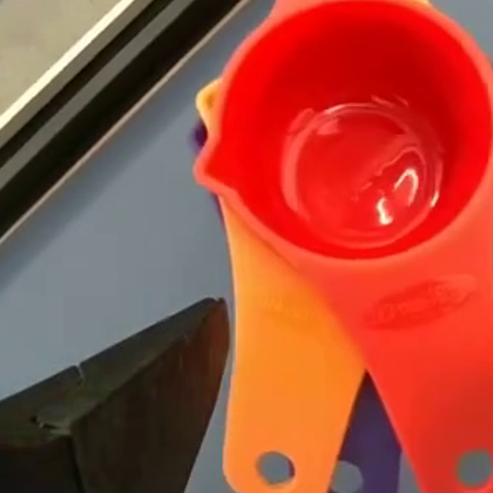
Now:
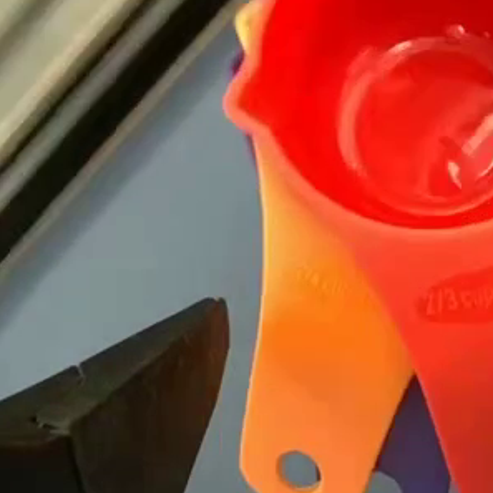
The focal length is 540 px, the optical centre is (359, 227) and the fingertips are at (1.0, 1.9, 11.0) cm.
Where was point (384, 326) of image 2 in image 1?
[338, 336]
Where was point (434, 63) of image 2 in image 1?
[357, 122]
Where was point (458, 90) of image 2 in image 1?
[379, 144]
